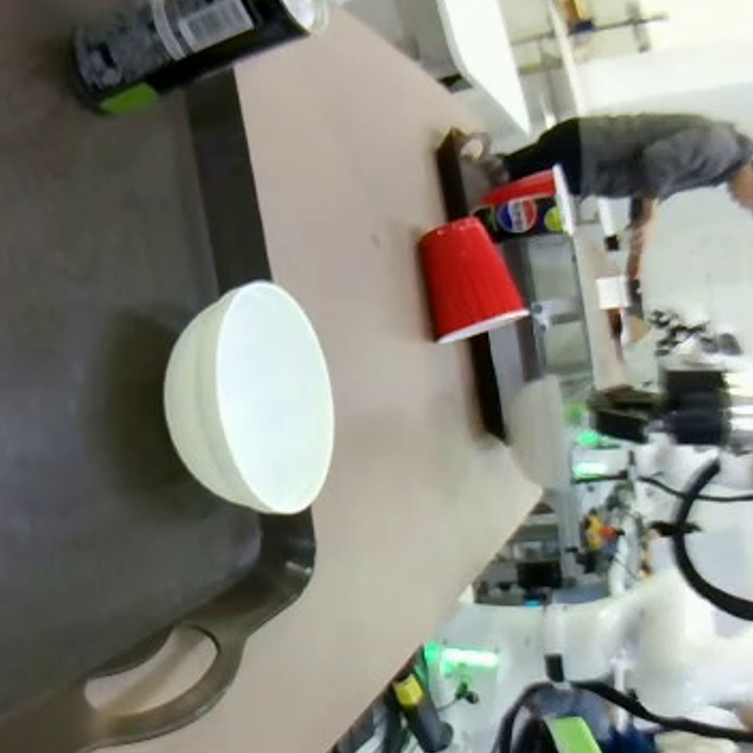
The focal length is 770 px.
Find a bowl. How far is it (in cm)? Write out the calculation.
Pixel: (246, 385)
Opposite edges: (249, 284), (249, 506)
Apparent span = 506 − 284 = 222 px
Physical span ≈ 10.2 cm
Depth = focal length × physical span / apparent span = 770 × 10.2 / 222 = 35.4 cm
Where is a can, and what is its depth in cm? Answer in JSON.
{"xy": [250, 1], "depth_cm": 28.5}
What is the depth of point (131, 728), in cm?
29.4
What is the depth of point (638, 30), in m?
3.32
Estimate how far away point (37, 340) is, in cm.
30.5
